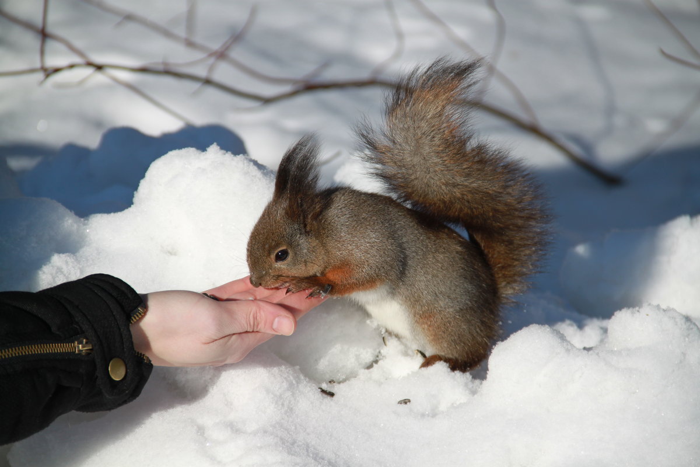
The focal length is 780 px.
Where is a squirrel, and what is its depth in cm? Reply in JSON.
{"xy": [410, 223], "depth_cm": 67.4}
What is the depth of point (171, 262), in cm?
67.9
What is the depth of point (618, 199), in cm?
97.9
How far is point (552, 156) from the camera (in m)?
1.00
